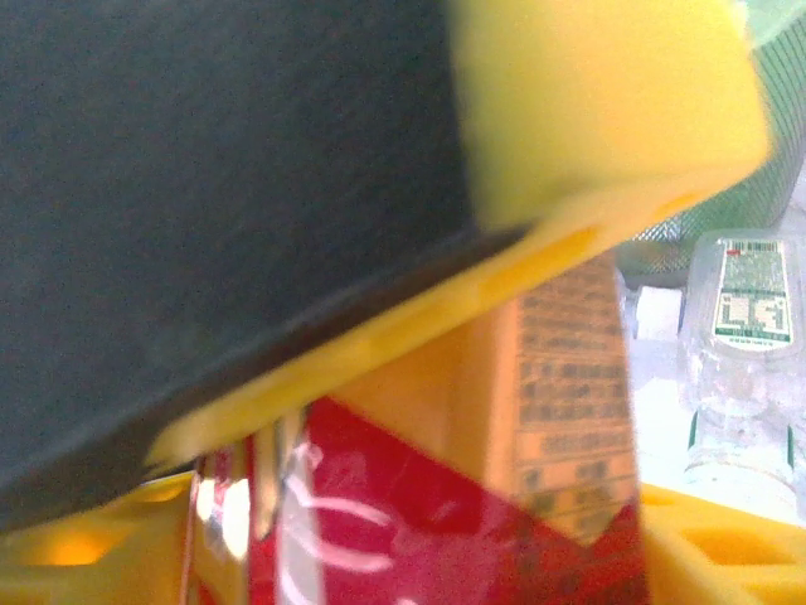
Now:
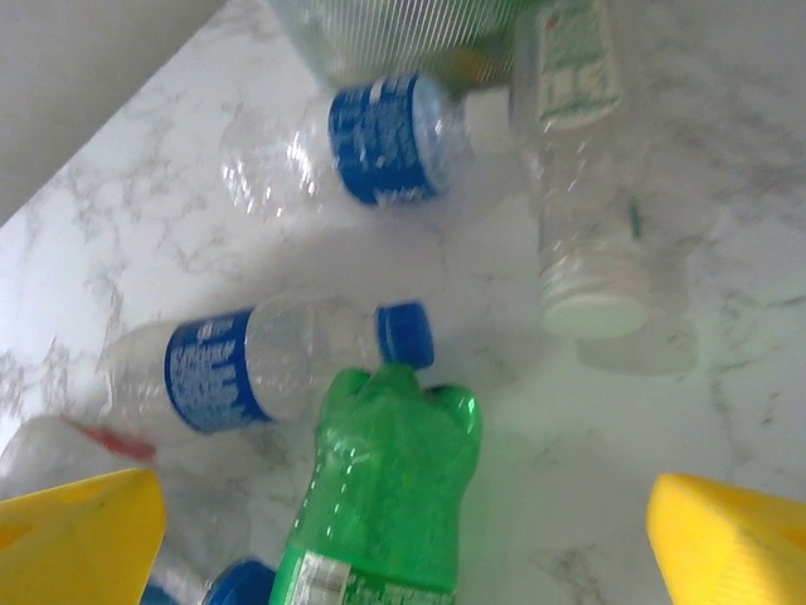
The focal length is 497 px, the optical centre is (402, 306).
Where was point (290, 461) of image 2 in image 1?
hidden
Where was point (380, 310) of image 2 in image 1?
hidden
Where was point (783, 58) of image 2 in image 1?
out of view
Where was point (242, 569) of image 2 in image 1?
out of view
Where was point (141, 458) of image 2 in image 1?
hidden
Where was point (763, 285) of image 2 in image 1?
out of view
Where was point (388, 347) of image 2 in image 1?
hidden
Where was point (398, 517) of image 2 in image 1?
out of view
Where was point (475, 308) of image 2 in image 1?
hidden
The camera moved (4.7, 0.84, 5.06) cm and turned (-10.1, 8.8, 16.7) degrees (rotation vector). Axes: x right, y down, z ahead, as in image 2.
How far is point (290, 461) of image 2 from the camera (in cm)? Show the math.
In image 1: hidden, so can't triangulate
Estimated depth ≈ 23.7 cm
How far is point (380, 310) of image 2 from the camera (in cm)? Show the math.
In image 1: hidden, so can't triangulate
Estimated depth ≈ 21.2 cm
